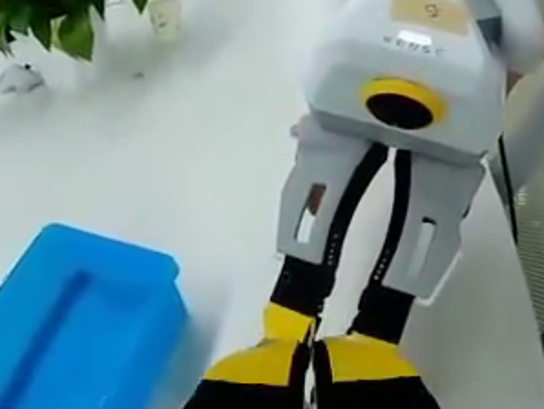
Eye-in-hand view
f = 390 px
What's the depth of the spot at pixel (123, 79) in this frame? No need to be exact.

~56 centimetres

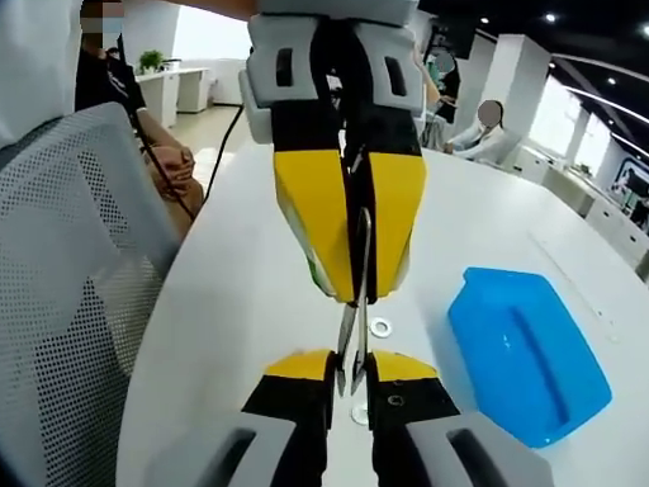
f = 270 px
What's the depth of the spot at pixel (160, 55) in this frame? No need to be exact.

~238 centimetres

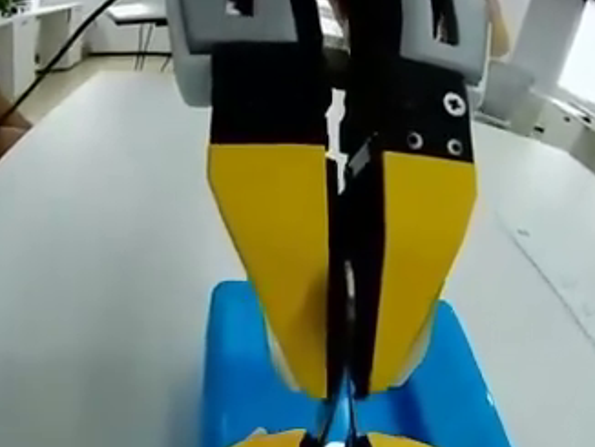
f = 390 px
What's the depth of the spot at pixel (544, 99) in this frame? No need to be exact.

~295 centimetres

